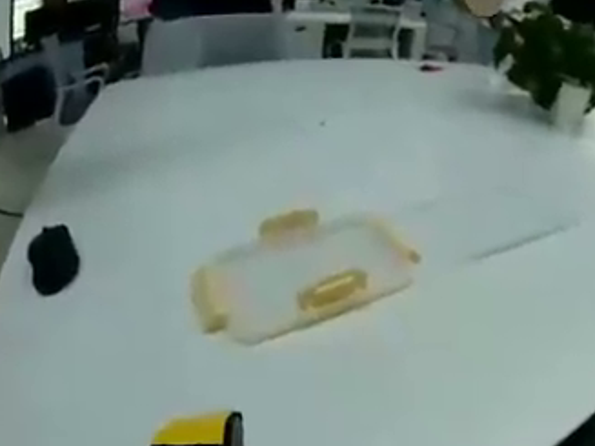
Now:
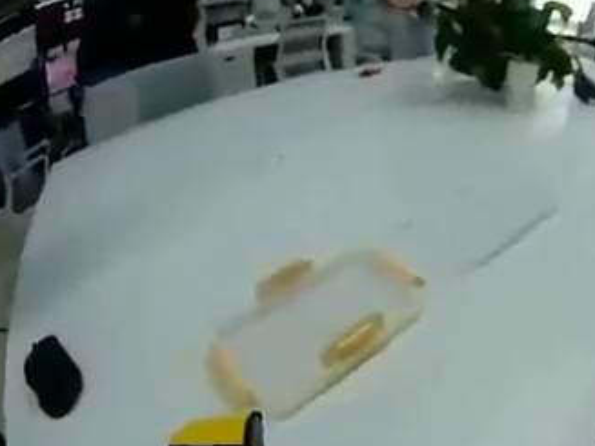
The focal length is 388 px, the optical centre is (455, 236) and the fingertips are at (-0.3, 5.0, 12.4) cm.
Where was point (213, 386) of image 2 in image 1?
[194, 301]
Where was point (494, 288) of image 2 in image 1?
[487, 280]
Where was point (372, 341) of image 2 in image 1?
[352, 295]
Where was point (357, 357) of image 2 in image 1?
[335, 307]
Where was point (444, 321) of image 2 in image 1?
[435, 298]
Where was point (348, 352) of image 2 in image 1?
[326, 299]
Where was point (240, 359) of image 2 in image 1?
[224, 282]
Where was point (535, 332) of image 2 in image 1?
[516, 329]
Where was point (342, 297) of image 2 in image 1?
[337, 254]
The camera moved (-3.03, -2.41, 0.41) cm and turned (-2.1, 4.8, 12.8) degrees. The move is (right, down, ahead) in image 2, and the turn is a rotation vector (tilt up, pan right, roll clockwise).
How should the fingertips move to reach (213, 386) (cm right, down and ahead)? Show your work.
In image 1: (194, 301)
Lens distortion: noticeable, but triangulation still works here
Without the rotation = (194, 301) rotated by (2.1, -4.8, -12.8) degrees = (168, 353)
Parallax in x = 168 - 213 = -45 px
Pixels from centre = 168 - 455 = -287 px
Depth = (focal length * move right - pixels from centre * move ahead) / parallax = (388 * (-3.03) - (-287) * 0.41) / (-45) = (-1175.64 - (-117.67)) / (-45) = -1057.97 / (-45) = 23.5 cm
Right of the camera: about -18.3 cm
Down from the camera: about 11.5 cm
From the fingertips = (right, down, depth) - fingertips = (-18.3, 11.5, 23.5) - (-0.3, 5.0, 12.4) = (-18.0, 6.5, 11.1) cm
Is that point where the fingertips would close? no
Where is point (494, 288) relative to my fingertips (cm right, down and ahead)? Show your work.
In image 1: (487, 280)
Lens distortion: small
Without the rotation = (487, 280) rotated by (2.1, -4.8, -12.8) degrees = (462, 261)
Parallax in x = 462 - 494 = -32 px
Pixels from centre = 462 - 455 = 7 px
Depth = (focal length * move right - pixels from centre * move ahead) / parallax = (388 * (-3.03) - 7 * 0.41) / (-32) = (-1175.64 - 2.87) / (-32) = -1178.51 / (-32) = 36.8 cm
Right of the camera = (x - centre x) * depth / focal length = (494 - 455) * 36.8 / 388 = 3.7 cm
Down from the camera = (y - centre y) * depth / focal length = (288 - 236) * 36.8 / 388 = 4.9 cm
From the fingertips = (right, down, depth) - fingertips = (3.7, 4.9, 36.8) - (-0.3, 5.0, 12.4) = (4.0, -0.1, 24.4) cm
Is that point where the fingertips would close? no
